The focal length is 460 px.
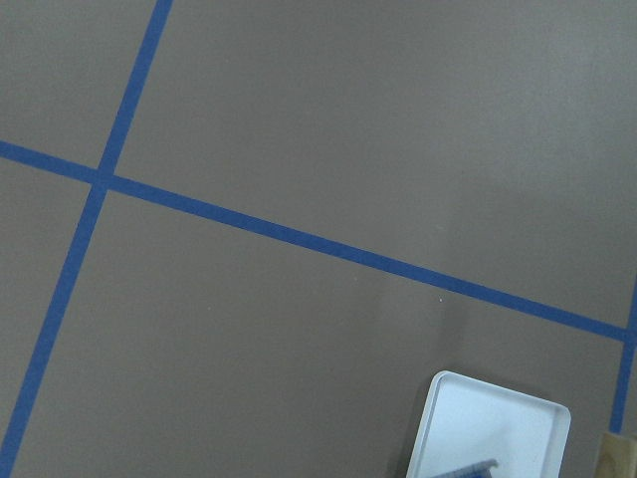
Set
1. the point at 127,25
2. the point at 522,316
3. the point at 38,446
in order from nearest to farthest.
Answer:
the point at 38,446 < the point at 127,25 < the point at 522,316

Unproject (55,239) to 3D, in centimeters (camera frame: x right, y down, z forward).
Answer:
(-16.6, -0.1, 29.2)

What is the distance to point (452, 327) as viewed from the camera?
328 mm

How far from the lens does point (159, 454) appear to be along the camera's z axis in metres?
0.290

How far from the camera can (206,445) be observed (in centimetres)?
29.5

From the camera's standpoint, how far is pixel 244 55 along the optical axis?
1.055ft

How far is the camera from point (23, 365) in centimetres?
28.2

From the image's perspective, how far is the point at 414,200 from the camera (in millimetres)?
332

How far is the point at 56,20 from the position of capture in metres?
0.303

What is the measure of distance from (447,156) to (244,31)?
170mm

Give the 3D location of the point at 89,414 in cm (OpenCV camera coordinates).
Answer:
(-14.2, 10.7, 28.6)

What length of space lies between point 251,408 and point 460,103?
26.3 centimetres

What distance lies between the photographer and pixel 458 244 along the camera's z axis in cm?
33.5

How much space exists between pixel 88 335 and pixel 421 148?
0.257 meters

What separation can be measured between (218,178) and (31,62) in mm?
141

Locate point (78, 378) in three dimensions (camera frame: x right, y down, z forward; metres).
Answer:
(-0.149, 0.085, 0.286)

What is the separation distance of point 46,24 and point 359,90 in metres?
0.213

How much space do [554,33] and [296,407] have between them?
13.57 inches

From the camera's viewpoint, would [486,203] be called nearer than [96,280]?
No

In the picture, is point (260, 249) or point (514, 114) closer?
point (260, 249)

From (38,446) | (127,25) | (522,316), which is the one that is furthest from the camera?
(522,316)

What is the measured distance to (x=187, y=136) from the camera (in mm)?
311

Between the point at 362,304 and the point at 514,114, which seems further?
the point at 514,114
